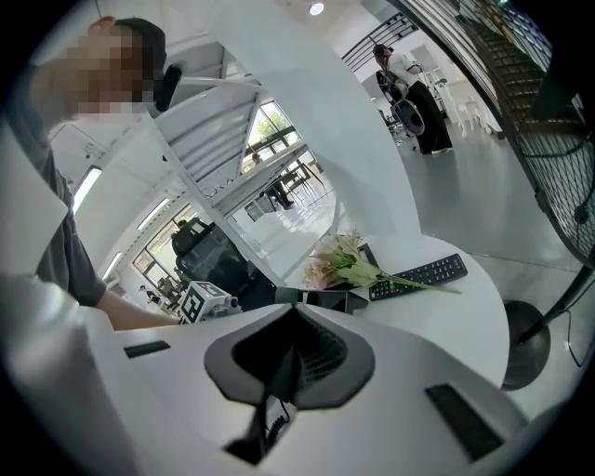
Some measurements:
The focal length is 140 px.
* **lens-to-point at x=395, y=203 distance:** 489 millimeters
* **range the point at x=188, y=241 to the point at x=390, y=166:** 1305 millimeters
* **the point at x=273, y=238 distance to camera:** 1066 millimeters
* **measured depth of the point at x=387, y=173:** 442 millimeters
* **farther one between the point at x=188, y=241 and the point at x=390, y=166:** the point at x=188, y=241
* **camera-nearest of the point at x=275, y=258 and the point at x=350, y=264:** the point at x=350, y=264
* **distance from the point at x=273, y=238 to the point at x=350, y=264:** 845 millimeters
